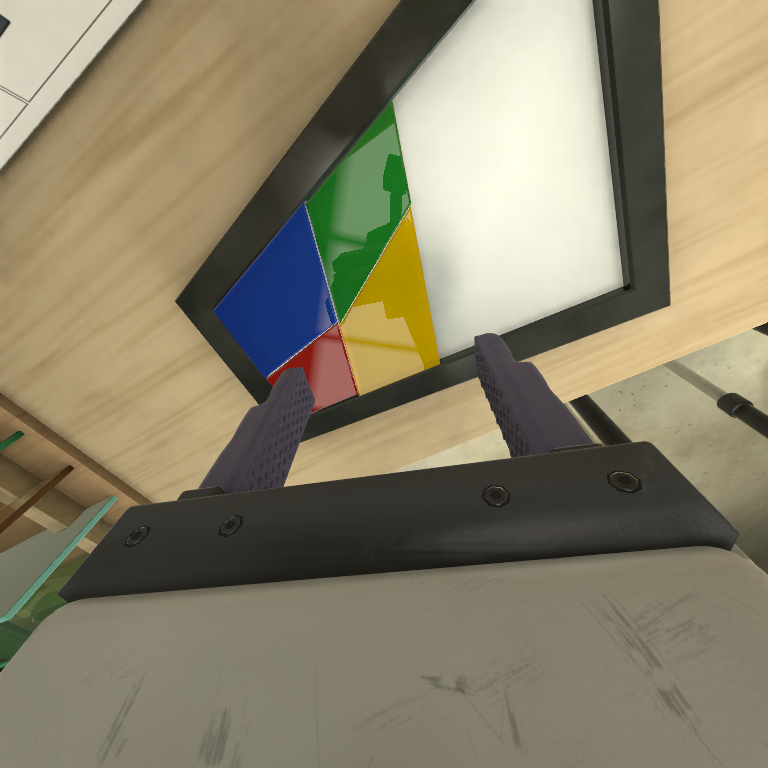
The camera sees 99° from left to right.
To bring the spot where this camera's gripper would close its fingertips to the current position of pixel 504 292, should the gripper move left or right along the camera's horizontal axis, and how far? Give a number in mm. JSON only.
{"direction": "right", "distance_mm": 69}

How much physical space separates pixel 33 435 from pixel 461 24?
395 mm

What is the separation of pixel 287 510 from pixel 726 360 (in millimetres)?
1641

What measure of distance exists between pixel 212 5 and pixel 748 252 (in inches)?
11.84

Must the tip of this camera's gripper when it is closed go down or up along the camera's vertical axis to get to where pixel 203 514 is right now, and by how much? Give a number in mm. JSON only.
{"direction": "down", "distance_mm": 34}

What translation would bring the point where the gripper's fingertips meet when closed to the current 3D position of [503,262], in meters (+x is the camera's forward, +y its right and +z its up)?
(0.034, 0.066, 0.063)

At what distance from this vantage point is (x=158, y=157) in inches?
6.80

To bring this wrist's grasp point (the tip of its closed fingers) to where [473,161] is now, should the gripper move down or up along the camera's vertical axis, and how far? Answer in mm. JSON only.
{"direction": "up", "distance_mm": 104}

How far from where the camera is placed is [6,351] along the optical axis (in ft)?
0.779

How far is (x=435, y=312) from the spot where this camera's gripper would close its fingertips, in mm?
70

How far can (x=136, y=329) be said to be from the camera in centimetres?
22.5

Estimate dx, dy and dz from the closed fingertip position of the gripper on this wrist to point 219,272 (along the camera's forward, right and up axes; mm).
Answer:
(34, -97, 57)

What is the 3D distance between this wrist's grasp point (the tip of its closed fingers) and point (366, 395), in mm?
78

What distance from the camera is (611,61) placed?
137mm

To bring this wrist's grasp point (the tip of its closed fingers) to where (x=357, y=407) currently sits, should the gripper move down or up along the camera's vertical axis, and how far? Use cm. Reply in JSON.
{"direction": "down", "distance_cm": 2.3}

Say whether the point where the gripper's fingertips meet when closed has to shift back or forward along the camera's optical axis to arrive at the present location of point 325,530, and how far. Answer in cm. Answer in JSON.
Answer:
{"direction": "back", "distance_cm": 9.4}

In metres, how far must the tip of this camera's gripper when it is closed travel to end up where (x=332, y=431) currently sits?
0.130

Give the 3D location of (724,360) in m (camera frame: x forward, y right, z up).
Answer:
(1.152, 1.199, 0.083)

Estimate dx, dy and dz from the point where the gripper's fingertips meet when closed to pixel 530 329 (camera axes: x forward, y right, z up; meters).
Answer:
(0.047, 0.087, 0.027)

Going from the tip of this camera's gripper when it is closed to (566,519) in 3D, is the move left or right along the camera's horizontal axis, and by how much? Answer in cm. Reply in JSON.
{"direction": "right", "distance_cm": 2.6}
